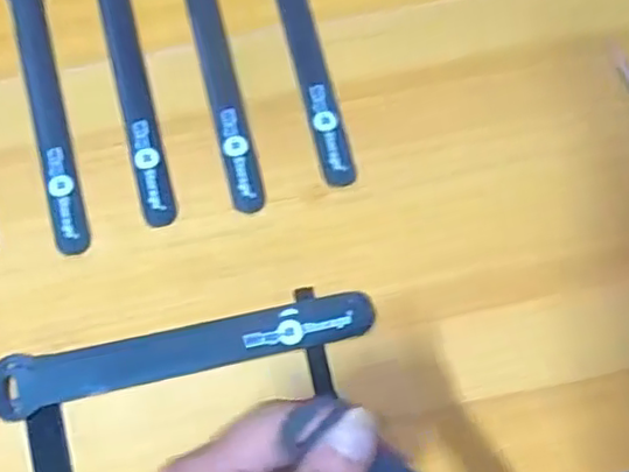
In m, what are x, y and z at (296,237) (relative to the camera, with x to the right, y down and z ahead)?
(-0.010, 0.002, 0.394)

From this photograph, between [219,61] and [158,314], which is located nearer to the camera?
[158,314]

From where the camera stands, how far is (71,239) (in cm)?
38.9

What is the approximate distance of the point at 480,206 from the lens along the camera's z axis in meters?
0.399

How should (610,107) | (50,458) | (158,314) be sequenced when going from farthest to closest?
(610,107), (158,314), (50,458)

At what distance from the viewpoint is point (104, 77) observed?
17.13 inches

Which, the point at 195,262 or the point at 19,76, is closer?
the point at 195,262

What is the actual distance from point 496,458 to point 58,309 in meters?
0.244

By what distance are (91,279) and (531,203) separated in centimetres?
24.6

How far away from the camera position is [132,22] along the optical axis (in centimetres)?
45.3

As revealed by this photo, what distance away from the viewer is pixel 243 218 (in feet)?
1.308

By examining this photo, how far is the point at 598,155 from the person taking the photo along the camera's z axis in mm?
413

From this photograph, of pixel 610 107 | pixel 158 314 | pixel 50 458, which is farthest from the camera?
pixel 610 107

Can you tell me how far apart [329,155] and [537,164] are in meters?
0.117

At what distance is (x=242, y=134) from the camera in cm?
41.8

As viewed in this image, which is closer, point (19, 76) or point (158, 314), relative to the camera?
point (158, 314)

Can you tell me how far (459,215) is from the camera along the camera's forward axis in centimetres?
39.8

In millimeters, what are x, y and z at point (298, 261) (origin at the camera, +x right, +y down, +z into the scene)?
(-9, 16, 389)

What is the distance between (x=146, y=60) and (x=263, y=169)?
0.103 metres

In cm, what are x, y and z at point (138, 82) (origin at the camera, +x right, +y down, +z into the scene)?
(-10.4, -8.8, 43.5)

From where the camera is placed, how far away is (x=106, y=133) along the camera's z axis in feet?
1.372

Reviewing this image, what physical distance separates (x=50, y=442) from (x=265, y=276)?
0.463ft
